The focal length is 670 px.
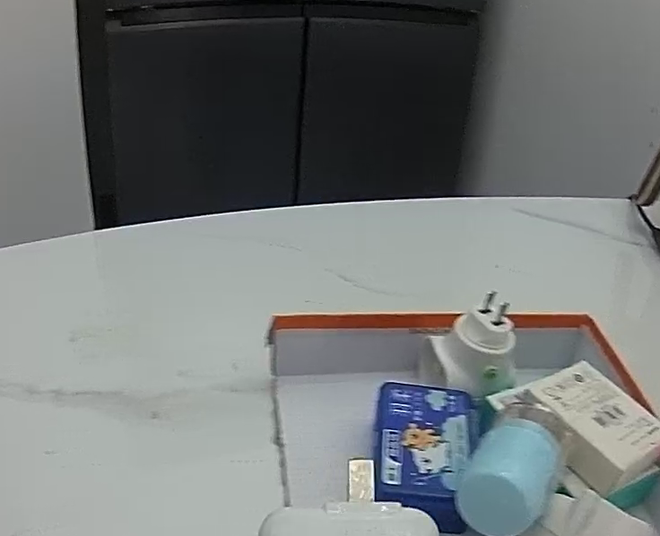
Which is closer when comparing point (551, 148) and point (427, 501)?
point (427, 501)

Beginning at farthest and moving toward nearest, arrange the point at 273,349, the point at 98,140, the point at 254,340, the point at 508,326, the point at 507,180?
the point at 507,180 → the point at 98,140 → the point at 254,340 → the point at 273,349 → the point at 508,326

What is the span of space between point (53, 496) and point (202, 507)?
9.0cm

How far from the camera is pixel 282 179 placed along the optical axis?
148.9cm

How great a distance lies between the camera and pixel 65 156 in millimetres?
1270

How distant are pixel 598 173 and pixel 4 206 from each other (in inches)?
46.30

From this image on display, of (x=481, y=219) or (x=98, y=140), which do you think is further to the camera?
(x=98, y=140)

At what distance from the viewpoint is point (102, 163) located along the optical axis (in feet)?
4.410

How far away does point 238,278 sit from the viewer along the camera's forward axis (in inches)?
21.98

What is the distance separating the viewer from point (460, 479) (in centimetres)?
30.4

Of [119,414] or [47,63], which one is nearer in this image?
[119,414]

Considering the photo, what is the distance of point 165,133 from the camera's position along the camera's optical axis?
1342 mm

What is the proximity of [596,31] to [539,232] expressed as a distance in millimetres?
704

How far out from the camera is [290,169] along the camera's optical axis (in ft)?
4.860

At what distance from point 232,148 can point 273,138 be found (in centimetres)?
9.0

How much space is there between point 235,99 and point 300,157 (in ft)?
0.667

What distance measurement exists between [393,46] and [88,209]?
724mm

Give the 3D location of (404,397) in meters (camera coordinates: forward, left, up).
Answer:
(0.390, -0.044, -0.076)

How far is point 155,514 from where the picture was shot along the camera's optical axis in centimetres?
34.6

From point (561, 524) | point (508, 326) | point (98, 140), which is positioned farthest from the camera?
point (98, 140)

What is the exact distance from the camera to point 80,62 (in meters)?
1.213

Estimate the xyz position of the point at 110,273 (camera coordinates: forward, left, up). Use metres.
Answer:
(0.555, 0.186, 0.000)

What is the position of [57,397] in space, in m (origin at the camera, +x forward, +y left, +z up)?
(0.421, 0.184, -0.081)
